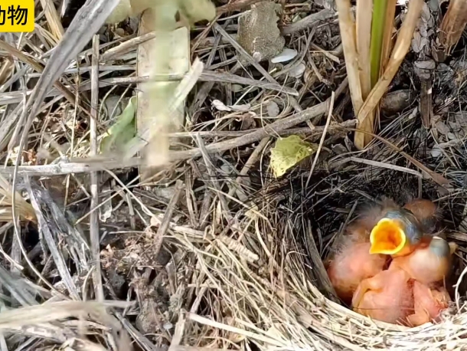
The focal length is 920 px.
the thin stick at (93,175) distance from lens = 371 mm
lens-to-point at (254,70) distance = 391 mm
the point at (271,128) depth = 376 mm
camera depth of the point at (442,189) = 405 mm
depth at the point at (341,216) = 414 mm
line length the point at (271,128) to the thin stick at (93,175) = 74 mm
